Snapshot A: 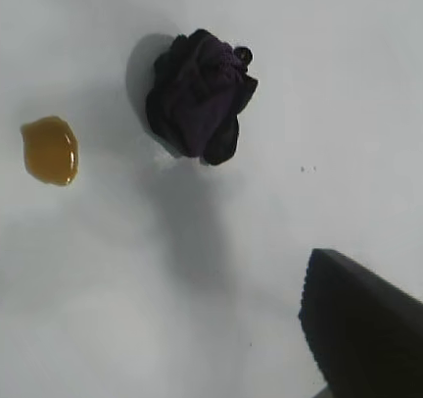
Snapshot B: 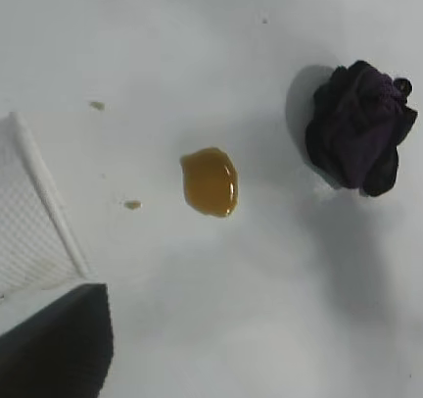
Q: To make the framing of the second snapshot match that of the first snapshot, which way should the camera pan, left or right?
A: right
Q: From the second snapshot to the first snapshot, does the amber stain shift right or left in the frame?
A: left
